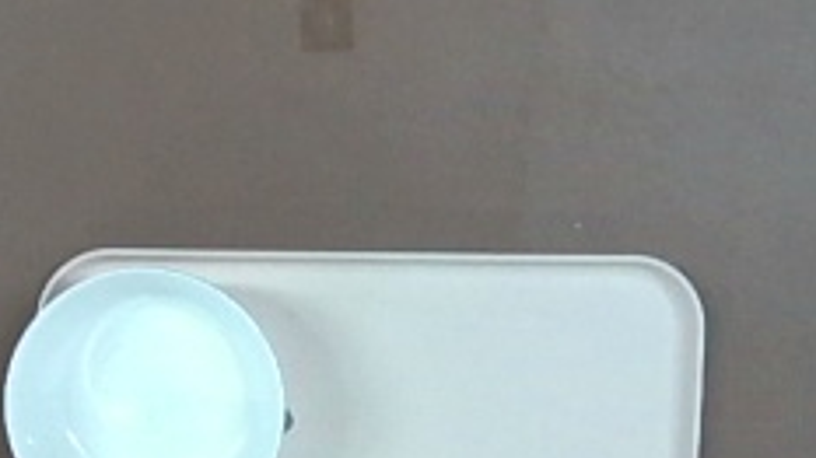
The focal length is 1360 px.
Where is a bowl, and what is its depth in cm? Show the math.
Position in the image: (141, 386)
Edges: (5, 407), (281, 407)
Span in pixels = 281 − 5 = 276 px
True span ≈ 11.9 cm
Distance from the camera = focal length × true span ÷ span in pixels = 1360 × 11.9 ÷ 276 = 58.6 cm
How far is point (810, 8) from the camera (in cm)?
61.2
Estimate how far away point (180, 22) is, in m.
0.61
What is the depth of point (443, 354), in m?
0.63
